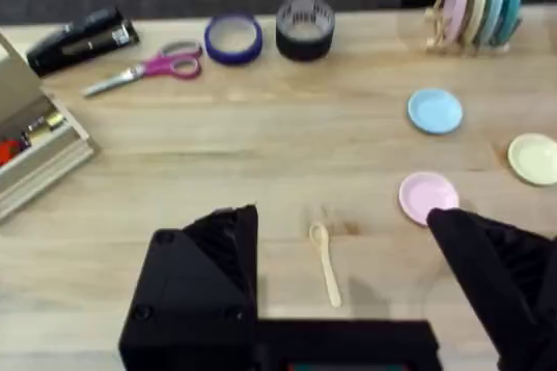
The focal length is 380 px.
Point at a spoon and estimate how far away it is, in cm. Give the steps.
Location: (319, 237)
Edges: (315, 222), (341, 303)
Size in the image = sqrt((341 - 315)^2 + (303 - 222)^2) = 85 px
Real size ≈ 10.9 cm
Depth = focal length * real size / size in the image = 380 * 10.9 / 85 = 48.7 cm
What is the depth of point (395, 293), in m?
0.477
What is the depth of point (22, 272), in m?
0.505
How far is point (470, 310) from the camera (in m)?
0.466
